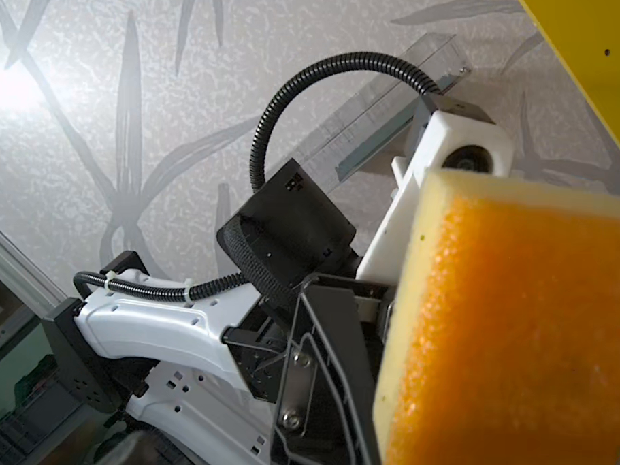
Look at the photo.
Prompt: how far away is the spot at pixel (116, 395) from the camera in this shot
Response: 18.4 inches

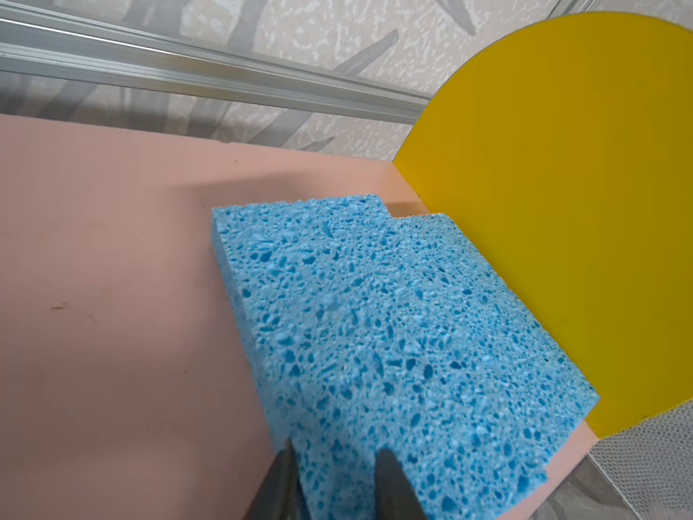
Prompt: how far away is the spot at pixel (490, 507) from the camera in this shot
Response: 4.2 inches

